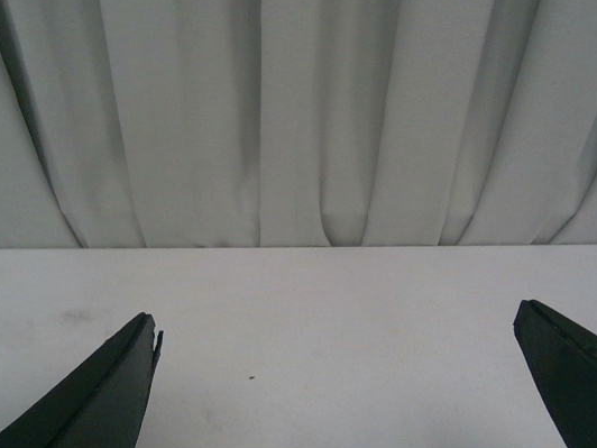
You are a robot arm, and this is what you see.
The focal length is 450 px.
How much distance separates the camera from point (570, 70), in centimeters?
Roughly 41.9 centimeters from the viewpoint.
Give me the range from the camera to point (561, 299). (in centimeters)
Maybe 51.1 centimeters.
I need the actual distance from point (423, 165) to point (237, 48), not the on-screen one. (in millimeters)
Around 227 millimeters, point to point.
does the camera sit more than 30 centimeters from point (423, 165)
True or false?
true
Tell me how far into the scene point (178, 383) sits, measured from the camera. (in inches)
Maybe 15.7 inches.
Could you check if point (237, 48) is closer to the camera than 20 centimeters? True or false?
false
